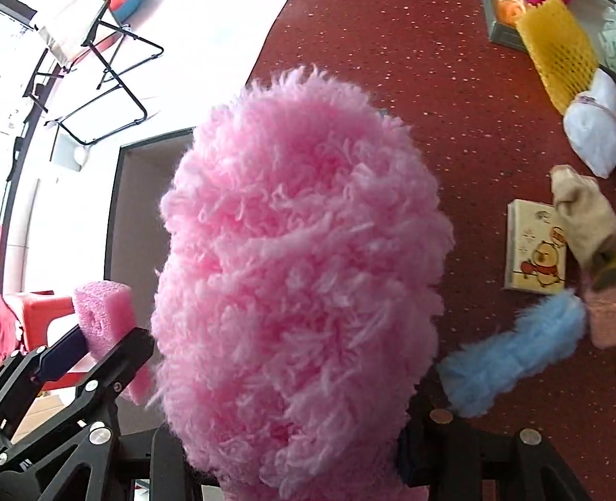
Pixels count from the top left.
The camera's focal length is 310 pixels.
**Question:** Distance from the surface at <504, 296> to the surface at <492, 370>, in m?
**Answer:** 0.065 metres

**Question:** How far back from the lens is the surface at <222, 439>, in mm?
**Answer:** 63 millimetres

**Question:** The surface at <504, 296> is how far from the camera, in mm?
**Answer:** 228 millimetres

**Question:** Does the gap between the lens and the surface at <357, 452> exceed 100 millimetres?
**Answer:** no

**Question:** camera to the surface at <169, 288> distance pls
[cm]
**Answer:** 7.5 centimetres

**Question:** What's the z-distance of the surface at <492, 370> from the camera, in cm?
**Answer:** 20.4 centimetres

